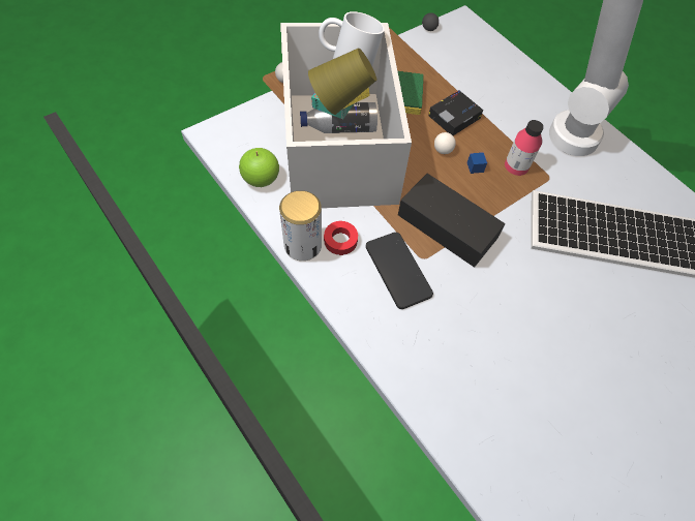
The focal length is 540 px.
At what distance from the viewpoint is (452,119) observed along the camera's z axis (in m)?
1.091

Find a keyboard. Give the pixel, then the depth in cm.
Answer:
[625, 236], 97.3 cm

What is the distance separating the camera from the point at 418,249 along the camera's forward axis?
0.962 meters

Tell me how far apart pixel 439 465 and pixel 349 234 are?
16.28 inches

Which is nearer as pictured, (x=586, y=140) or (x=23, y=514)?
(x=586, y=140)

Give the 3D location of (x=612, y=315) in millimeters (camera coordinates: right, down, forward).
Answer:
(464, 97, 908)

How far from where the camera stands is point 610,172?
3.517 ft

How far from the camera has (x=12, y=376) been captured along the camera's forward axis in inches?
67.44

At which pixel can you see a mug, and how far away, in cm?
[354,35], 93.3 cm

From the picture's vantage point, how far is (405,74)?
45.38 inches

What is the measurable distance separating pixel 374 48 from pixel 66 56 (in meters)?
2.004

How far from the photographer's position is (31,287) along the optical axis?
1864 millimetres

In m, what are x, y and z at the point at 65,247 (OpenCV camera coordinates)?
(-0.981, -0.045, 1.946)

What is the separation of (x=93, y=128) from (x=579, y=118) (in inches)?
75.34

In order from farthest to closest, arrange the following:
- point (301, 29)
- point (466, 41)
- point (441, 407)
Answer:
point (466, 41) → point (301, 29) → point (441, 407)

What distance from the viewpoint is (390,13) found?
2676mm

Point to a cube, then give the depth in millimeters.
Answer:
(477, 162), 1033 millimeters

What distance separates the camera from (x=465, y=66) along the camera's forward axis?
47.72 inches

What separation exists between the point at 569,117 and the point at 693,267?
1.229ft

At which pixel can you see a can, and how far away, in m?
[301, 224], 0.840 m

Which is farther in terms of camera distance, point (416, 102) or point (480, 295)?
point (416, 102)
